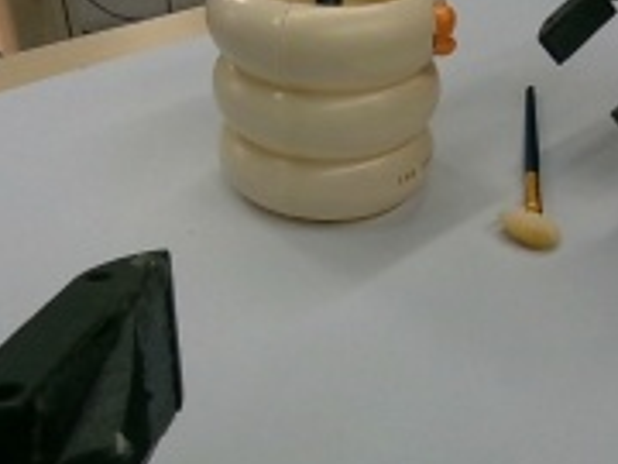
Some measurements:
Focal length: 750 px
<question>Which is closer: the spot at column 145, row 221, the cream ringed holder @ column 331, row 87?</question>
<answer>The cream ringed holder @ column 331, row 87 is nearer the lens.</answer>
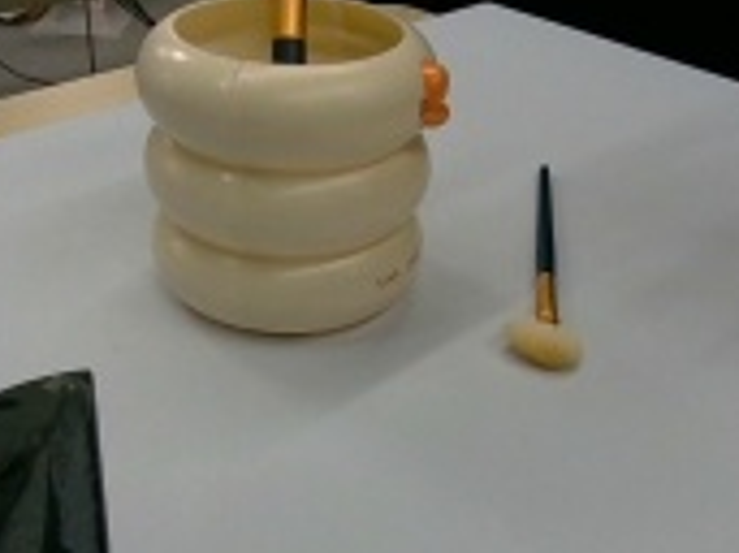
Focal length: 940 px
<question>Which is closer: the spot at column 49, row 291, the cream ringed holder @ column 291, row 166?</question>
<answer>The cream ringed holder @ column 291, row 166 is nearer the lens.</answer>
